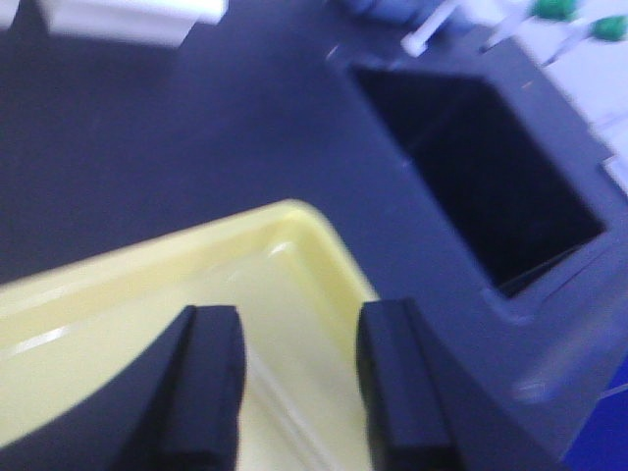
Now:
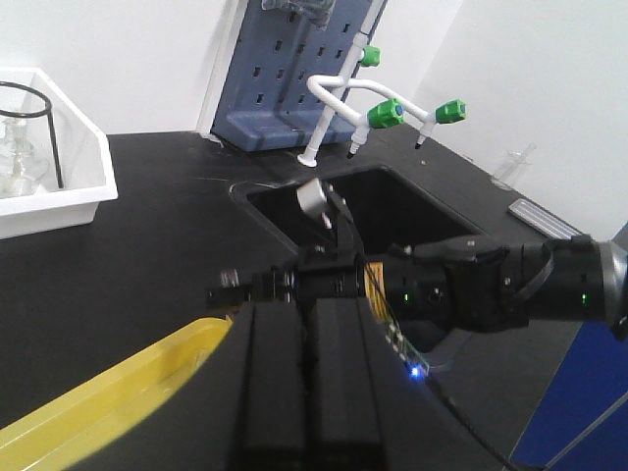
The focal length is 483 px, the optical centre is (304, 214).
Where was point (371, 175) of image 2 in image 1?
[471, 84]
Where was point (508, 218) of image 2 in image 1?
[598, 174]
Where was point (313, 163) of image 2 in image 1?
[418, 50]
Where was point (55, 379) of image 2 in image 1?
[128, 223]
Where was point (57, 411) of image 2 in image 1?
[135, 266]
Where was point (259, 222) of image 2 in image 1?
[357, 102]
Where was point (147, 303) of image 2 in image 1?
[233, 162]
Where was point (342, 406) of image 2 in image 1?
on the gripper
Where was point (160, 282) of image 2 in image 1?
[248, 141]
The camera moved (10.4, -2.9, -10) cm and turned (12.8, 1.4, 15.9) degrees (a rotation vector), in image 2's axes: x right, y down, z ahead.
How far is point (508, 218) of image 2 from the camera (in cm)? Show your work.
In image 1: (598, 174)
Lens distortion: small
Corrected for the turn = (598, 174) rotated by (-12.8, -1.4, -15.9) degrees = (572, 205)
Shift in x = 572 - 508 = 64 px
Pixels from centre = 572 - 304 = 268 px
Depth = (focal length × move right - pixels from centre × move ahead) / shift = (483 × 10.4 - 268 × (-10)) / 64 = (5023.2 - (-2680)) / 64 = 7703.2 / 64 = 120.4 cm
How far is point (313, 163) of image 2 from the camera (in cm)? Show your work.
In image 1: (418, 50)
Lens distortion: small
Corrected for the turn = (418, 50) rotated by (-12.8, -1.4, -15.9) degrees = (368, 141)
Shift in x = 368 - 313 = 55 px
Pixels from centre = 368 - 304 = 64 px
Depth = (focal length × move right - pixels from centre × move ahead) / shift = (483 × 10.4 - 64 × (-10)) / 55 = (5023.2 - (-640)) / 55 = 5663.2 / 55 = 103.0 cm
